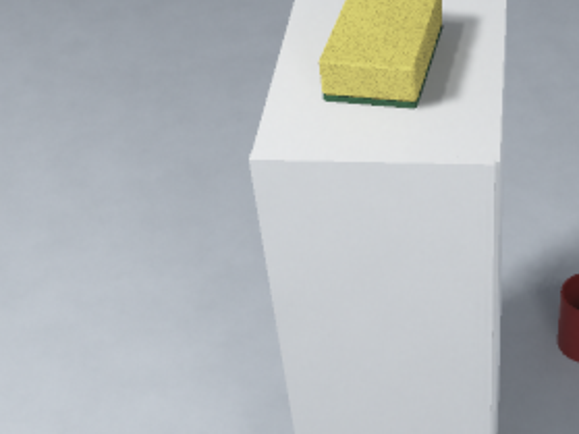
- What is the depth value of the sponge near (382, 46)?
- 869 mm
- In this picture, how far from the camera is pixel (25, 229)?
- 1723 mm
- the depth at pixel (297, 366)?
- 989 mm
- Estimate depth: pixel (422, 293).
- 909 mm
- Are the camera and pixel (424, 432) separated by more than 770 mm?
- yes
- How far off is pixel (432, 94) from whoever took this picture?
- 881 mm
